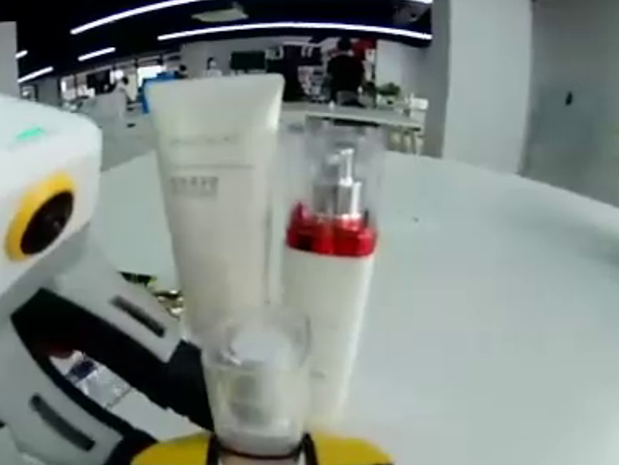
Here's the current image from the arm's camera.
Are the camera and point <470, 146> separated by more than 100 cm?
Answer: yes
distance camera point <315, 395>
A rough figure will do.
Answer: 17 cm
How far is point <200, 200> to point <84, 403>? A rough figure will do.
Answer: 9 cm
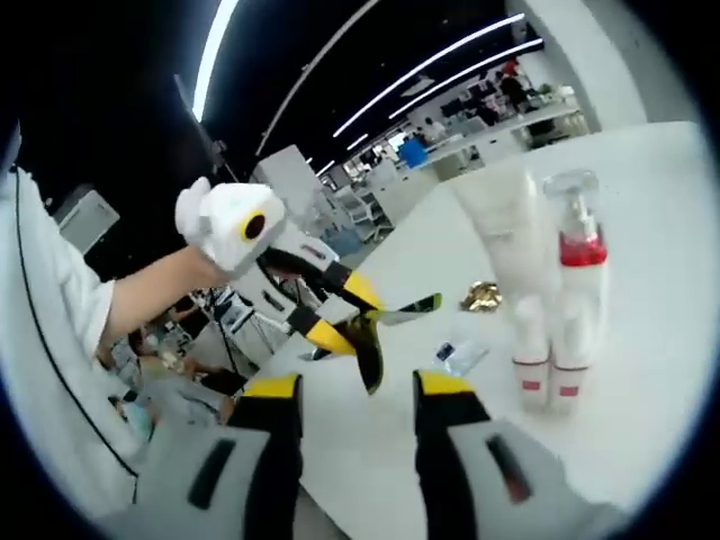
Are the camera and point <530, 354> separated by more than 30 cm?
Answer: no
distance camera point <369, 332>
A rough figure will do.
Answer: 17 cm
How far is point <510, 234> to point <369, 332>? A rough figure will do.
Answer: 12 cm
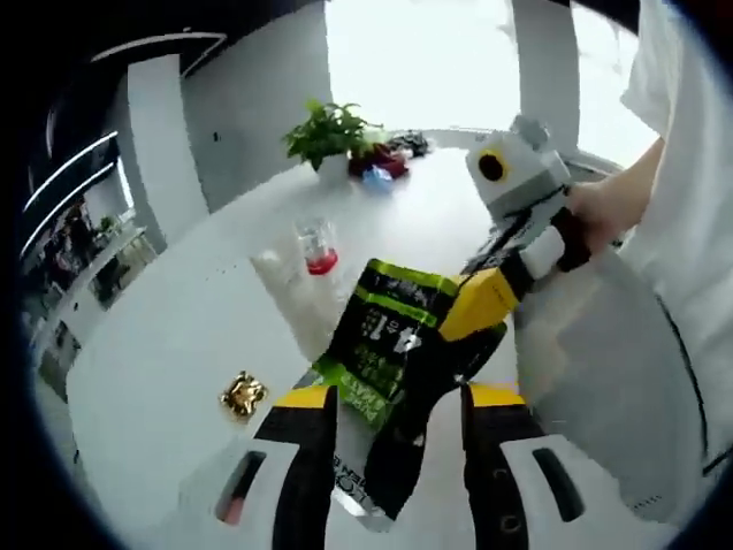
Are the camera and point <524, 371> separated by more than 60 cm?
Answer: no
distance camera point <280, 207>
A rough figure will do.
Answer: 83 cm
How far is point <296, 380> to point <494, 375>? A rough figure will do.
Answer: 25 cm
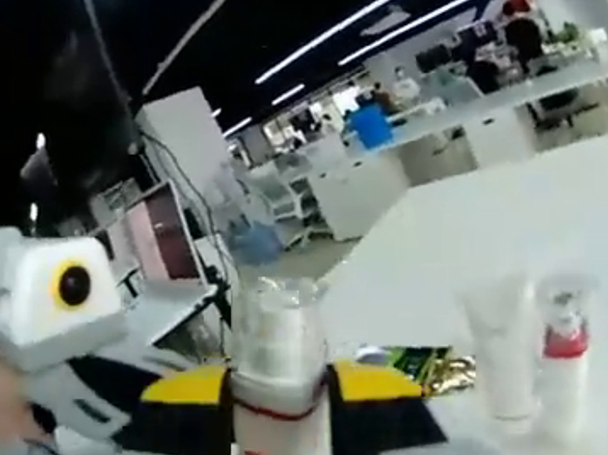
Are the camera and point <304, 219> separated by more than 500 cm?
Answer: no
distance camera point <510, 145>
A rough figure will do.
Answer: 201 cm
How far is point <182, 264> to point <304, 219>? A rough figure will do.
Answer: 299 cm
